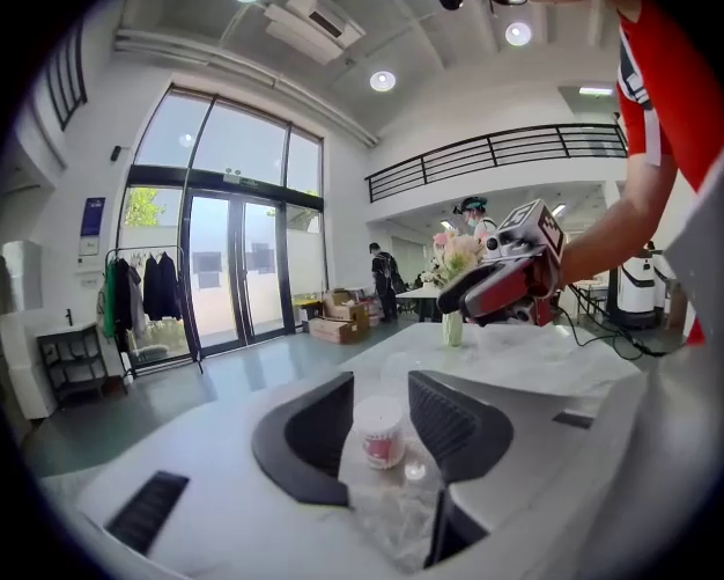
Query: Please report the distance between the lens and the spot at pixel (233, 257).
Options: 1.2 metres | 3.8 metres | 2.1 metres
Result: 2.1 metres
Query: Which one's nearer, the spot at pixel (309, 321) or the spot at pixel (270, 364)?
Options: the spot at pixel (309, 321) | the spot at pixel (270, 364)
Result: the spot at pixel (270, 364)
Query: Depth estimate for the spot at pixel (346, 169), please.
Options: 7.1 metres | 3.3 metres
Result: 3.3 metres
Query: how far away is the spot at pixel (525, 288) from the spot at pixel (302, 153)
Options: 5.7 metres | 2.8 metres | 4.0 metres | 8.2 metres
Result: 4.0 metres
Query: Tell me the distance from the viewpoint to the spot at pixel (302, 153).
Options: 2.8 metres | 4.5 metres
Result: 2.8 metres
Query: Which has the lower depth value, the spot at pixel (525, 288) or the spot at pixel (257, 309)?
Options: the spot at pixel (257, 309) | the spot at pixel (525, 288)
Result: the spot at pixel (525, 288)
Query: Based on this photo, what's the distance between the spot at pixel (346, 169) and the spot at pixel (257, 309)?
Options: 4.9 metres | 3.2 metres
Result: 3.2 metres
